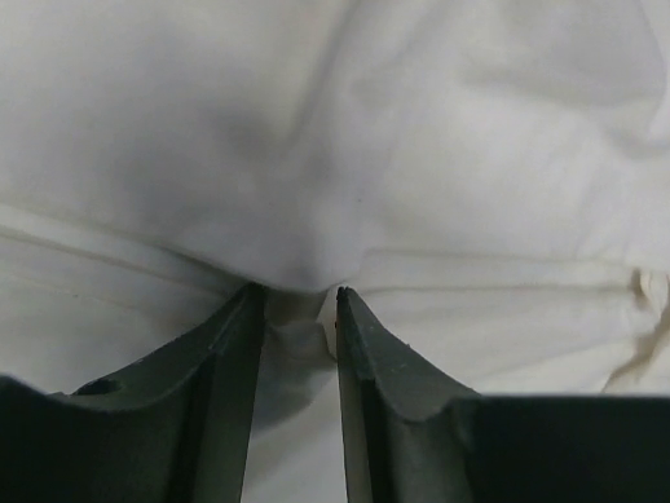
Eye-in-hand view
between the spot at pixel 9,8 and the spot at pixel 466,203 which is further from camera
That would be the spot at pixel 466,203.
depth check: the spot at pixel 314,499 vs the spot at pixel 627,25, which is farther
The spot at pixel 314,499 lies farther out.
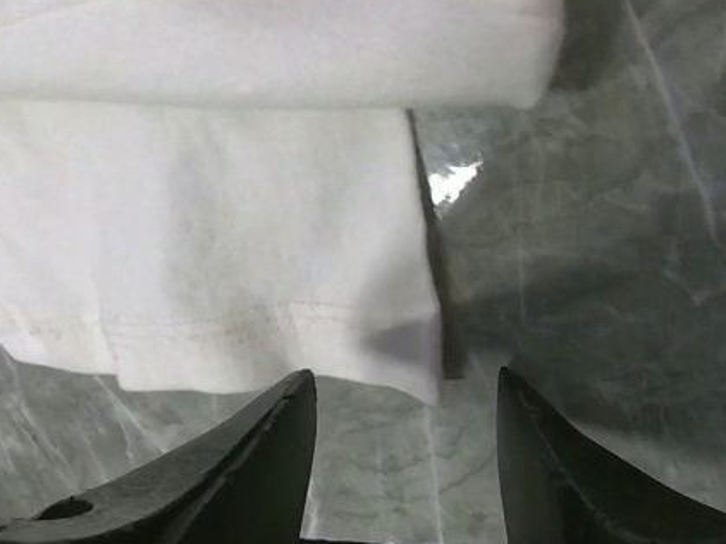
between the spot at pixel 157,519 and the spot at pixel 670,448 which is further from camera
That would be the spot at pixel 670,448.
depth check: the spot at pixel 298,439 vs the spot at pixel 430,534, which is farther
The spot at pixel 430,534 lies farther out.
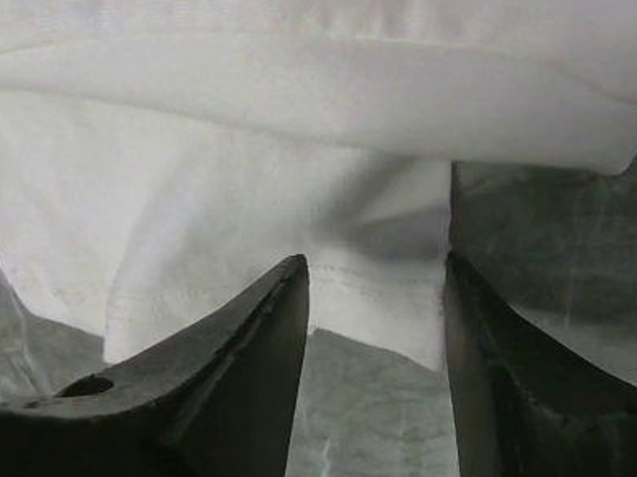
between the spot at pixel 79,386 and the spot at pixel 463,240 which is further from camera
That would be the spot at pixel 463,240.
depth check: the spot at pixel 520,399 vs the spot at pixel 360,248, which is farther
The spot at pixel 360,248 lies farther out.
